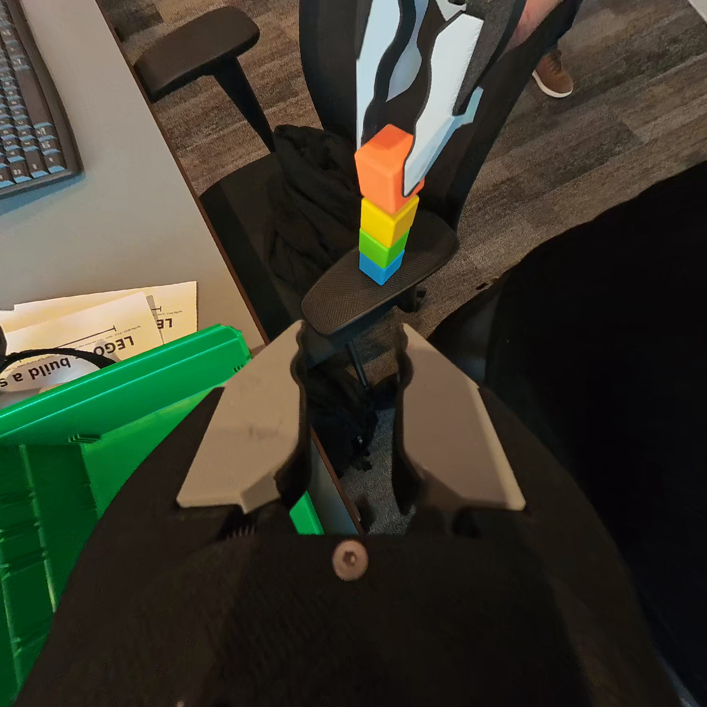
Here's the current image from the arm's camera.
How far do you reckon the point at <188, 89> is from the point at <657, 178> in centimeters?
208.9 cm
How far away does the point at <498, 271> sit from the point where this was shot in centimeters?
114.3 cm
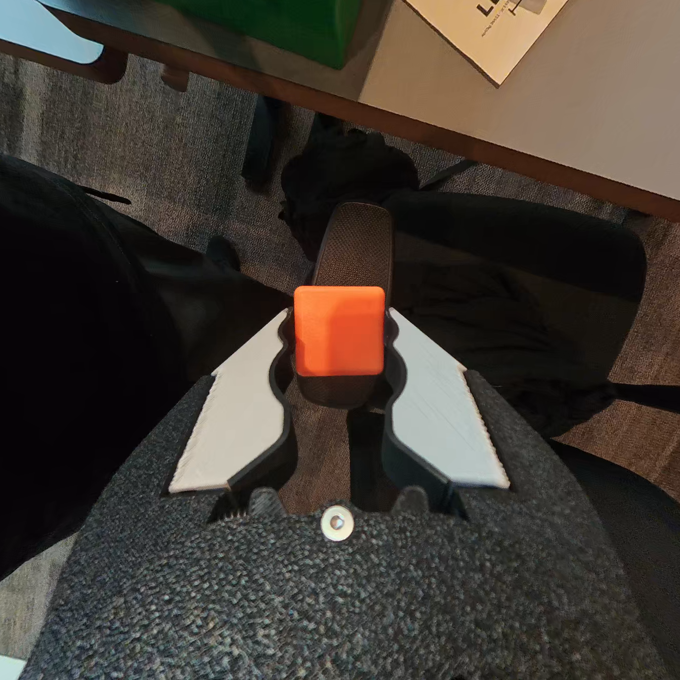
How far do you reckon the point at <37, 408> is from the point at <81, 265> in centimeters?
9.1 cm
How far away does the point at <194, 14> sit from the point where this was shot in centimeters?
23.0 cm
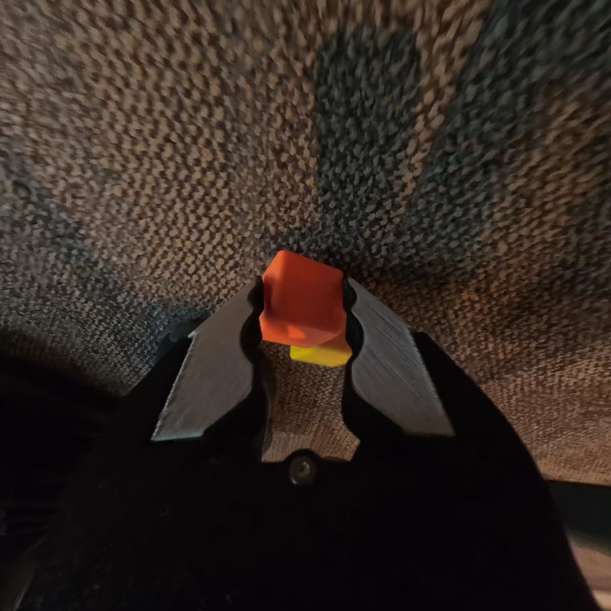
How far do you reckon the point at <445, 411> is from the point at <266, 293> in centimeters?
10.0 cm
How far away does the point at <445, 411> sit from the point where this was shot in centimeters?
6.8 cm
